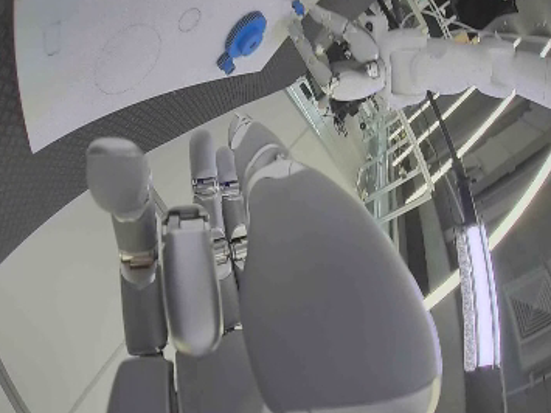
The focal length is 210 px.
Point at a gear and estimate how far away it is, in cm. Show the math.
Position in the image: (244, 34)
Edges: (228, 53), (262, 19)
Size in pixels = sqrt((262 - 228)**2 + (53 - 19)**2) = 48 px
True size ~ 5.3 cm
Depth = focal length * true size / size in pixels = 210 * 5.3 / 48 = 23.2 cm
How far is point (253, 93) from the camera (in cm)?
48.6
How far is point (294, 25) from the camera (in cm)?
28.8
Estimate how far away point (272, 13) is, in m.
0.235
